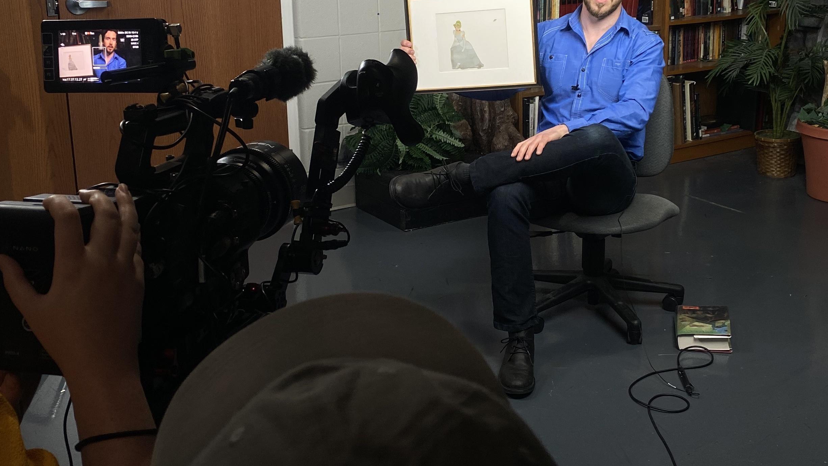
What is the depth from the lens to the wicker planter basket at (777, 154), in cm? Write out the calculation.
Edge pixels: (771, 131), (771, 177)
Actual size across the view ≈ 24.1 cm
Size in the image = 177 − 131 = 46 px
Focal length ≈ 920 px
Distance from the camera = focal length × actual size ÷ size in the image = 920 × 24.1 ÷ 46 = 482.0 cm
